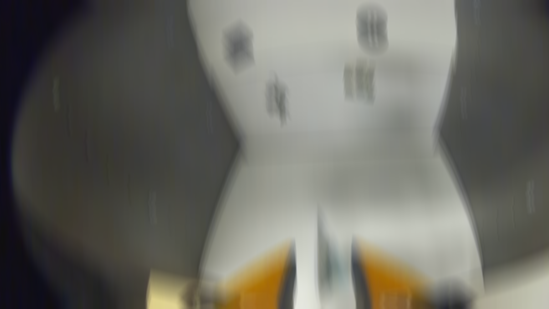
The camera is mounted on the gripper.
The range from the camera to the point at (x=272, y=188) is 29.2 cm.
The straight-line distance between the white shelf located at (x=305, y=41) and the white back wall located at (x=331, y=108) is 11.9 cm.
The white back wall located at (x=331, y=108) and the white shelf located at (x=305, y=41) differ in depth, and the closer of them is the white shelf.
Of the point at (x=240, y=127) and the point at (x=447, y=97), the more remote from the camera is the point at (x=240, y=127).
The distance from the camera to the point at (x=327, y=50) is 23.3 cm.
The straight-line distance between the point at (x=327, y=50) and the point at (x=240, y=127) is 19.8 cm.
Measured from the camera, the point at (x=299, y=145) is 35.2 cm away.
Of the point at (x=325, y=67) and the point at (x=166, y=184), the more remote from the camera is the point at (x=325, y=67).
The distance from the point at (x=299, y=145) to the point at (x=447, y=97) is 25.6 cm.
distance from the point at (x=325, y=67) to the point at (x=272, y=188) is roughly 20.2 cm
